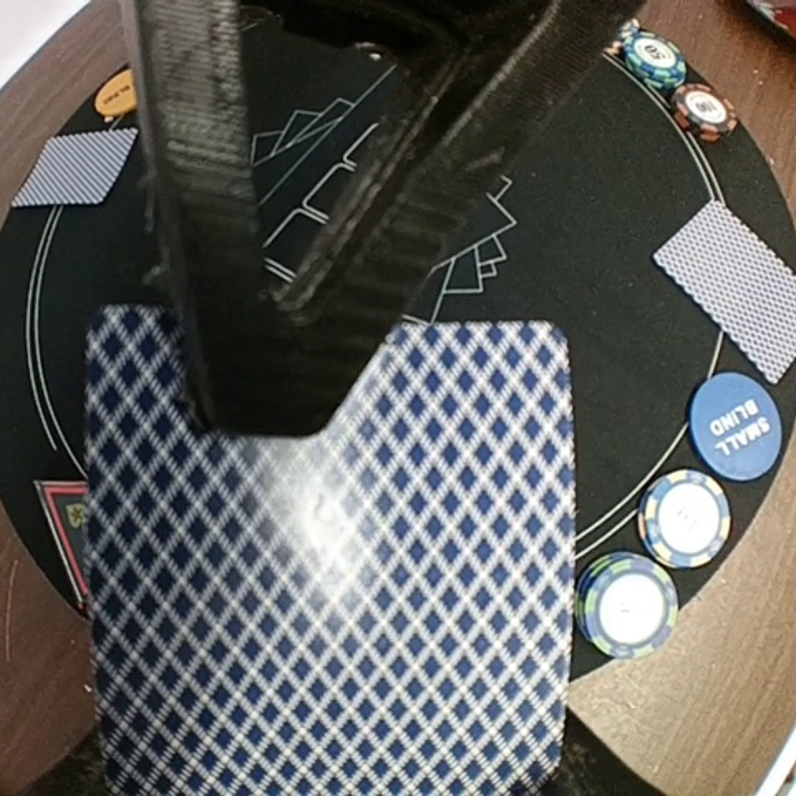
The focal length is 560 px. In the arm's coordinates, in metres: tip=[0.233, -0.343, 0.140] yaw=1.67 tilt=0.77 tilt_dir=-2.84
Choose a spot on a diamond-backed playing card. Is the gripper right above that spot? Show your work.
Diamond-backed playing card: at (748, 291)
Going straight down, the gripper lands at: (340, 703)
Gap right in the picture ≈ 0.180 m
Gap up in the picture ≈ 0.147 m
Picture right, in the arm's axes = (cos(yaw), sin(yaw)) = (cos(1.67), sin(1.67)) = (-0.099, 0.995)
Picture up, in the arm's axes = (-sin(yaw), cos(yaw)) = (-0.995, -0.099)
Move = gap right × picture right + gap up × picture up = 0.180 × (-0.099, 0.995) + 0.147 × (-0.995, -0.099) = (-0.164, 0.165) m
Target = tip + move = (0.233, -0.343) + (-0.164, 0.165) = (0.069, -0.178) m
Distance to move = √((-0.164)² + 0.165²) = 0.233 m
Lined up (within 0.02 m)? 0.233 ≥ 0.02, so no
